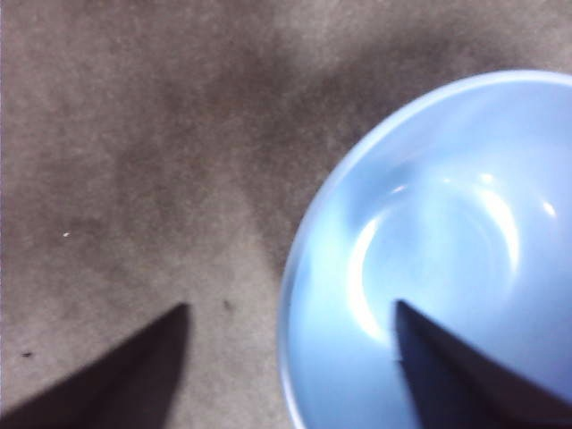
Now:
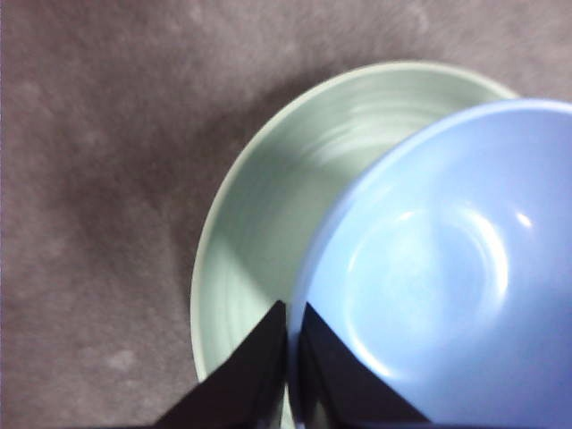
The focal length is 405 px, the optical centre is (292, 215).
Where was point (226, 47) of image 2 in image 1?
out of view
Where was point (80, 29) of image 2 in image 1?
out of view
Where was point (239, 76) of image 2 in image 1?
out of view
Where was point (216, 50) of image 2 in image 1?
out of view
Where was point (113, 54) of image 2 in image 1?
out of view
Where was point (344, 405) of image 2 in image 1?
on the gripper
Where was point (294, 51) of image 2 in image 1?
out of view
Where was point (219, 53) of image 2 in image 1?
out of view
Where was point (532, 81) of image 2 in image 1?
out of view
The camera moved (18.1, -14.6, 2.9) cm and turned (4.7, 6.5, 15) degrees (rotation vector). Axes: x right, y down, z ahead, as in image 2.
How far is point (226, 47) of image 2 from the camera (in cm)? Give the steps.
Match in image 1: out of view, so can't triangulate
Depth ≈ 18.0 cm
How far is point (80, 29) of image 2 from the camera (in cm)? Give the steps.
Match in image 1: out of view, so can't triangulate
Depth ≈ 16.5 cm
